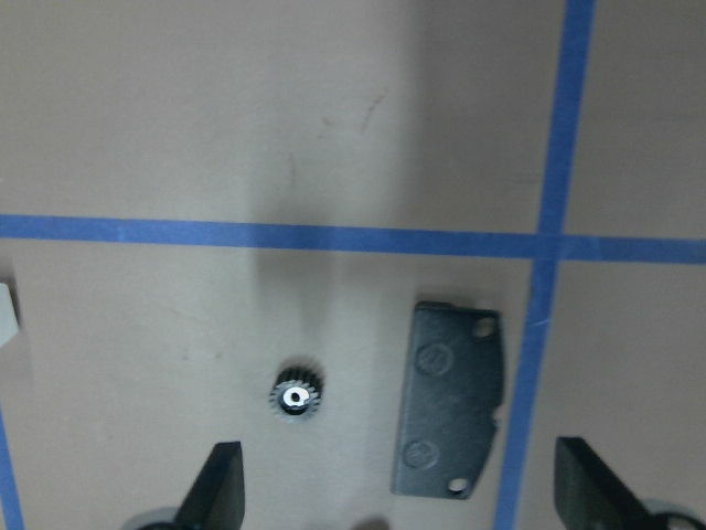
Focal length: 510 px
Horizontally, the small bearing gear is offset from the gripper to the left.
